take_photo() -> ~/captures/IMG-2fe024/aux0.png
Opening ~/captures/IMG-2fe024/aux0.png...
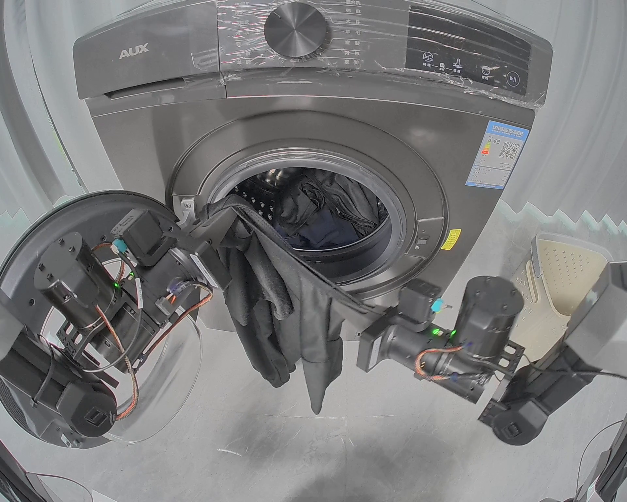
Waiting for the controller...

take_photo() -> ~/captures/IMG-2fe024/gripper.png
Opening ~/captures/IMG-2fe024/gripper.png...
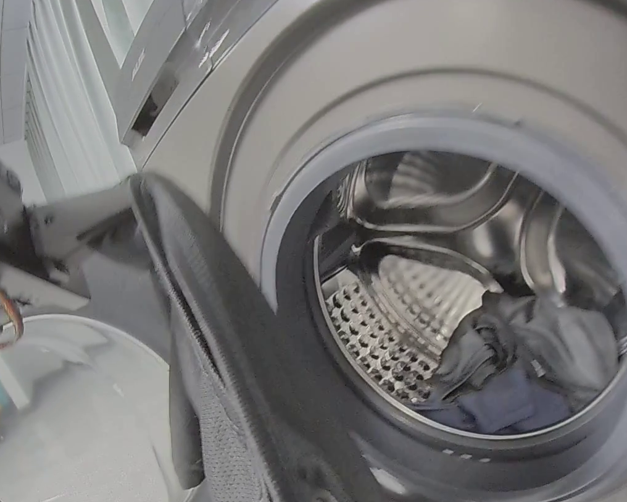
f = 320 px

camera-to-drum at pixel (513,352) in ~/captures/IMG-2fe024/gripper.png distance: 33.7 centimeters.
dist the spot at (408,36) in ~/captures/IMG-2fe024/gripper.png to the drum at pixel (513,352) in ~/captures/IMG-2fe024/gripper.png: 34.7 centimeters.
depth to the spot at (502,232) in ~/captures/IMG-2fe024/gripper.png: 40.6 centimeters.
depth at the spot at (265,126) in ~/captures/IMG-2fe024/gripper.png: 23.9 centimeters.
